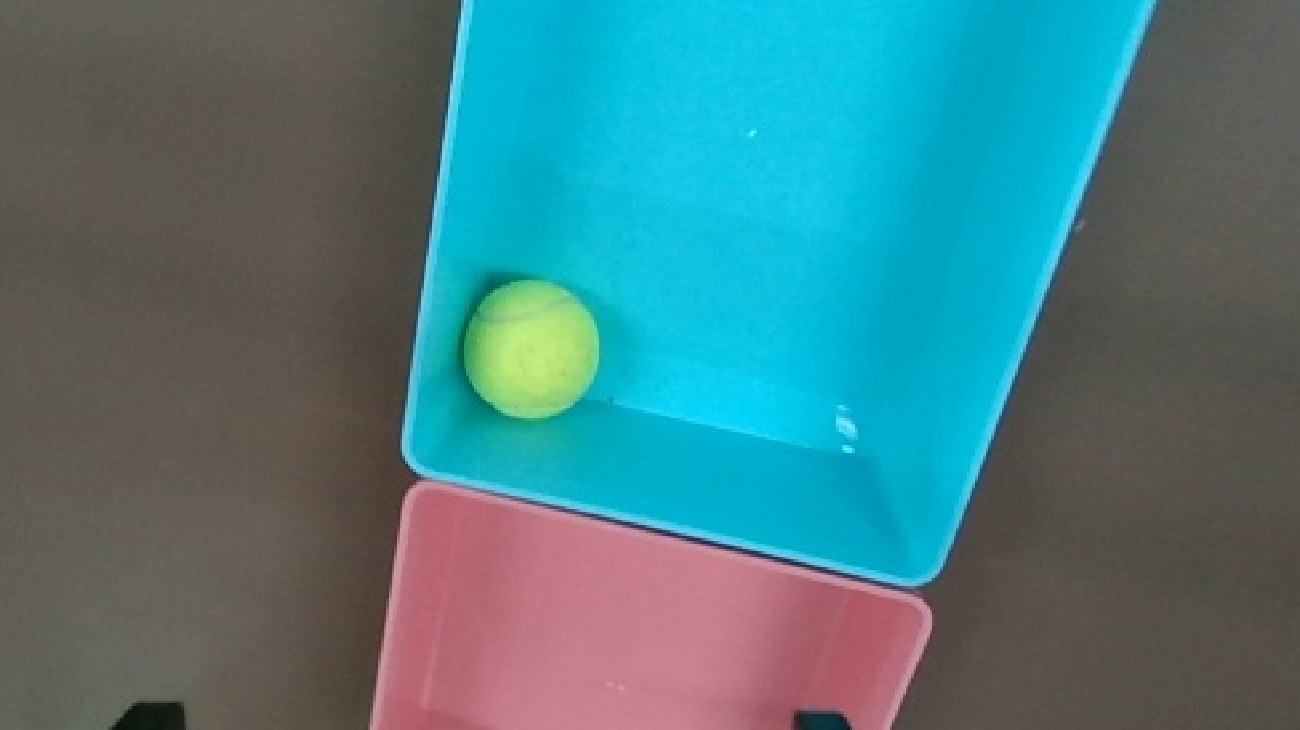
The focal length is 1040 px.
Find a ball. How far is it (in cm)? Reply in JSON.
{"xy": [534, 339], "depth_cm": 48.3}
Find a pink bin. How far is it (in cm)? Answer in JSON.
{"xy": [592, 686], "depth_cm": 61.4}
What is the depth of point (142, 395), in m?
0.58
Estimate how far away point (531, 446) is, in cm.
49.7
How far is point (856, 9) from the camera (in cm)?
46.3
